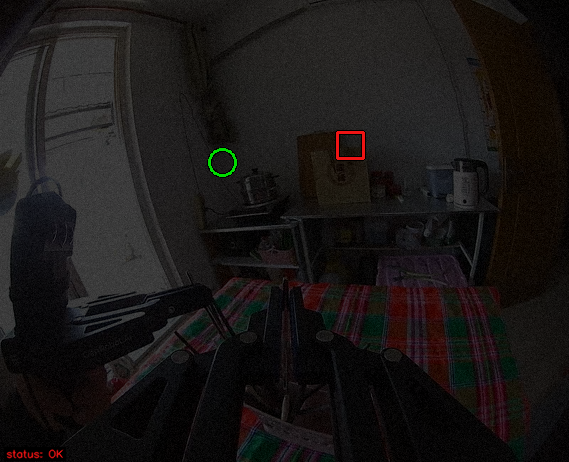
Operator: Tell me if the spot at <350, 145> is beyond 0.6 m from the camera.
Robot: Yes
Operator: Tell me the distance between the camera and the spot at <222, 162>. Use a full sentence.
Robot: From where the picture was taken, the spot at <222, 162> is about 1.63 m away.
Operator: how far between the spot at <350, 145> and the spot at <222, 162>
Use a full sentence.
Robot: A straight line from the spot at <350, 145> to the spot at <222, 162> would be 0.98 m long.
